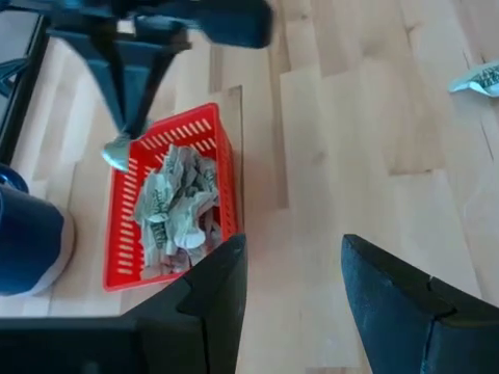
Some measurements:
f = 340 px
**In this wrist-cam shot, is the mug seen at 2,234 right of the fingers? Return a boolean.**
False

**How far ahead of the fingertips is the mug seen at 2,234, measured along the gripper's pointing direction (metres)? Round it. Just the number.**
0.17

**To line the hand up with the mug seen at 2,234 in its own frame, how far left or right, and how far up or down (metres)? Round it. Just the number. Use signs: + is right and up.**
-0.25, -0.08

